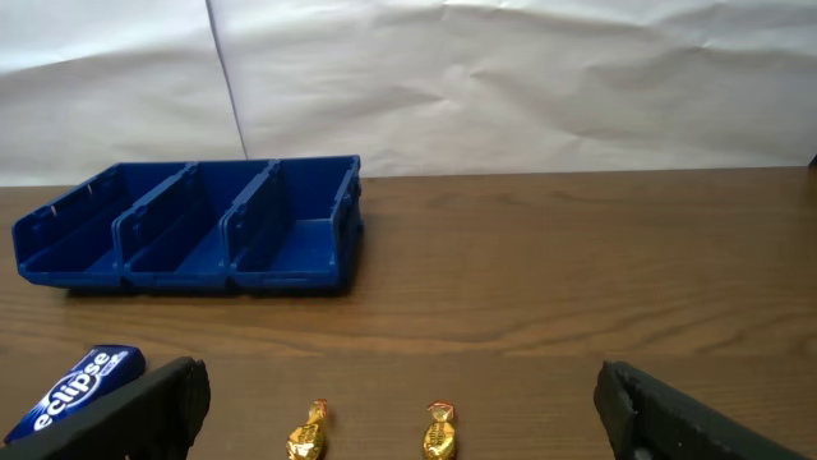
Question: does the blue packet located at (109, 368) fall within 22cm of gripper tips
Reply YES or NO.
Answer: NO

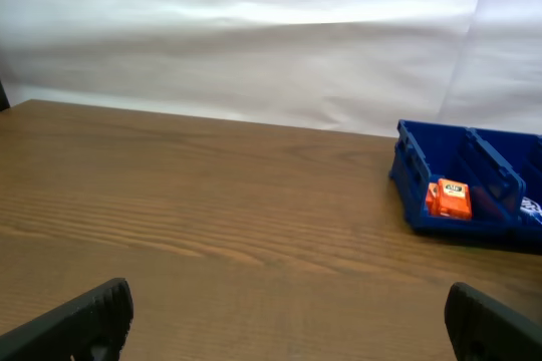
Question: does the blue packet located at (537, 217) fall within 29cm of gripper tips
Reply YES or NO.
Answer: NO

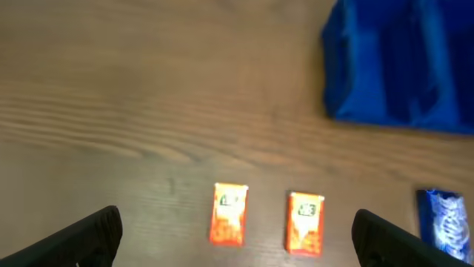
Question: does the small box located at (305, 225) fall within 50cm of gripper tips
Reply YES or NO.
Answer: YES

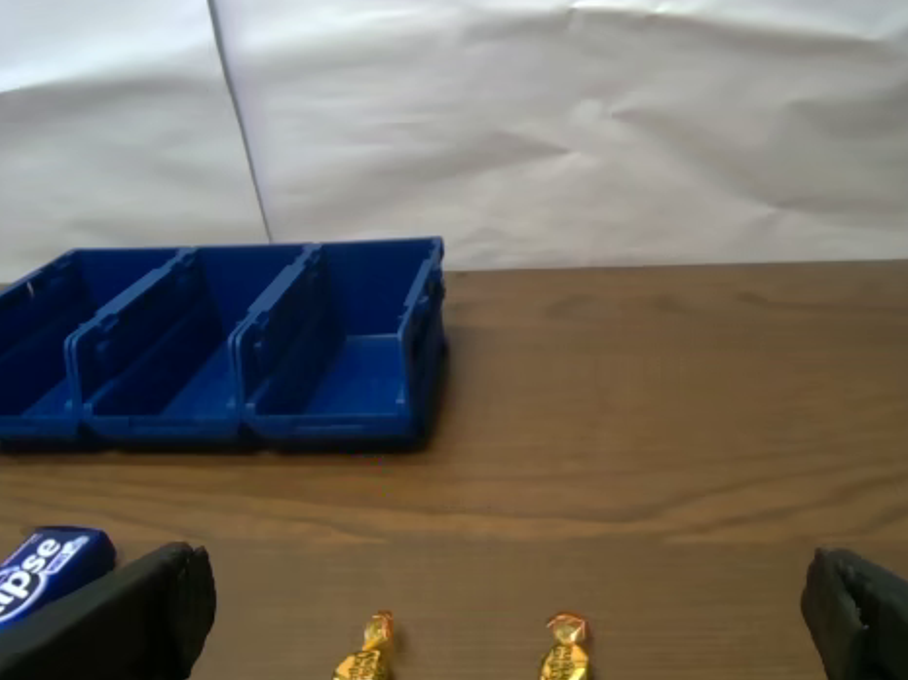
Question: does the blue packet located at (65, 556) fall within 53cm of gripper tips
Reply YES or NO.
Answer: YES

